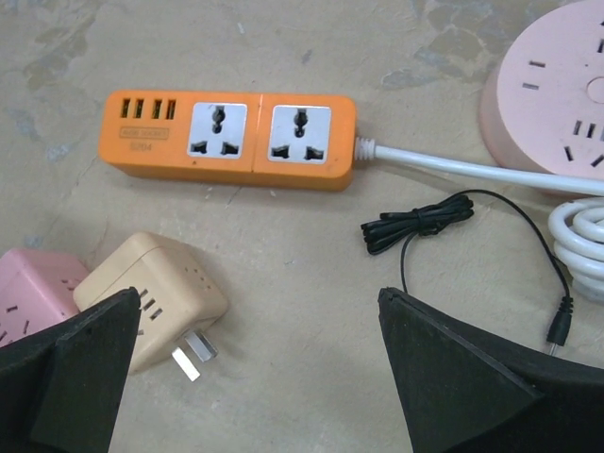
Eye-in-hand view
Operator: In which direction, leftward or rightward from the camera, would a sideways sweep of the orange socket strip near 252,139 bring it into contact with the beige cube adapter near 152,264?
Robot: Leftward.
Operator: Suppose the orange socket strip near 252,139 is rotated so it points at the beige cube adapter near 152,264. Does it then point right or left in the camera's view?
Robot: Left.
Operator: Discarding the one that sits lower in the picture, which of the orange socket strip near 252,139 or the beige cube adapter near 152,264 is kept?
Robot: The orange socket strip.
